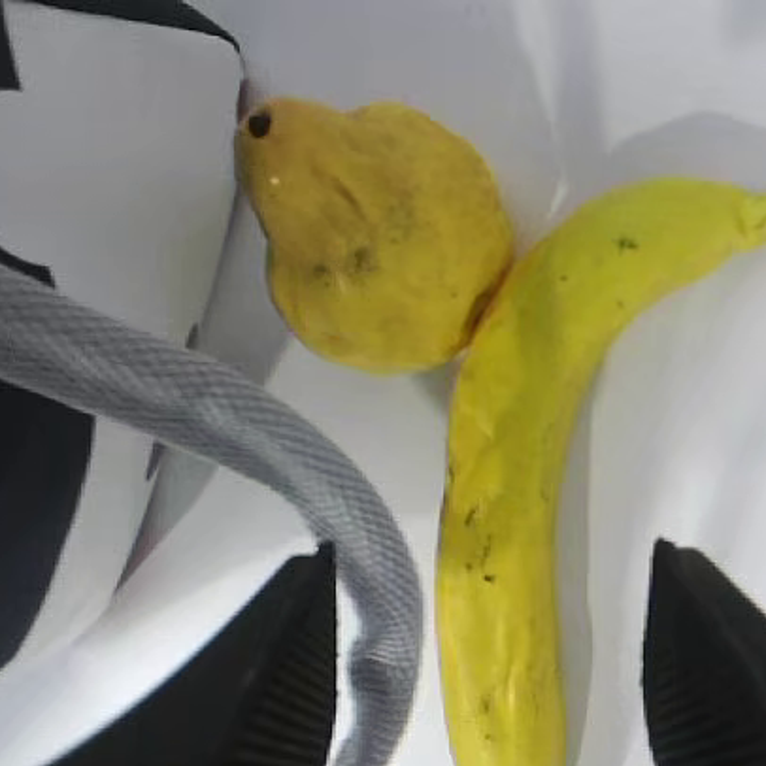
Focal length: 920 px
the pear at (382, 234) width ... 2.5 inches
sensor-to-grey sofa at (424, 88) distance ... No grey sofa visible
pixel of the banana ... (519, 531)
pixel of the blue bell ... Not in this picture
